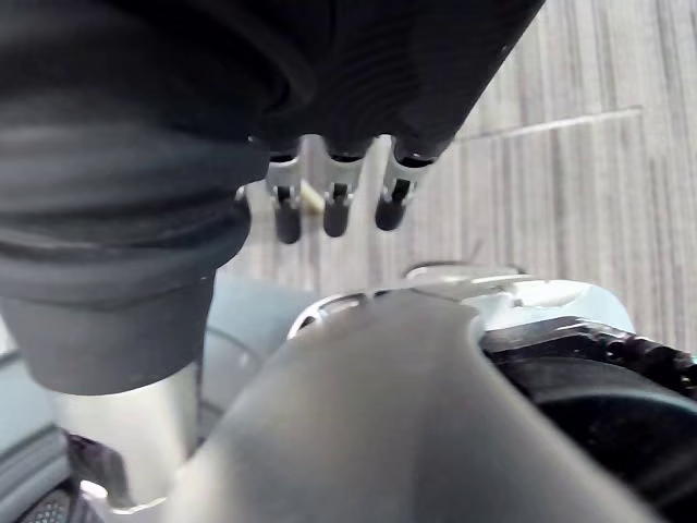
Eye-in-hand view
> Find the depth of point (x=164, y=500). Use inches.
3.7 in
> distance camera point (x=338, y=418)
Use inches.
2.6 in
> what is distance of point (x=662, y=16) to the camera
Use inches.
18.7 in
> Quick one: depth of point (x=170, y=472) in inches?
3.9 in
